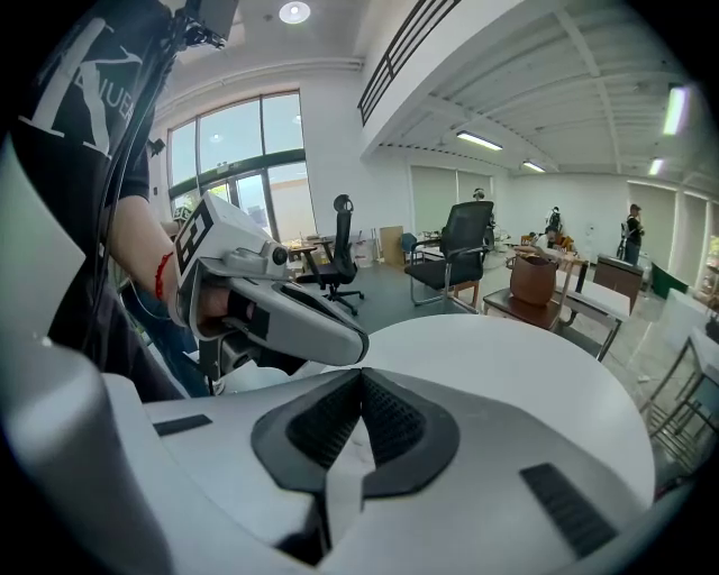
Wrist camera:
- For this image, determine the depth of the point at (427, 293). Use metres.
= 2.08
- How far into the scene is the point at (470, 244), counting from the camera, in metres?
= 1.15
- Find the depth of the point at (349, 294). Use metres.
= 2.01
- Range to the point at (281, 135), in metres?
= 2.91
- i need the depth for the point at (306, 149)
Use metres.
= 3.06
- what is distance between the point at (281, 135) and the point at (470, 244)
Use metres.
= 4.48
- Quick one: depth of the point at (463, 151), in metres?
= 3.36
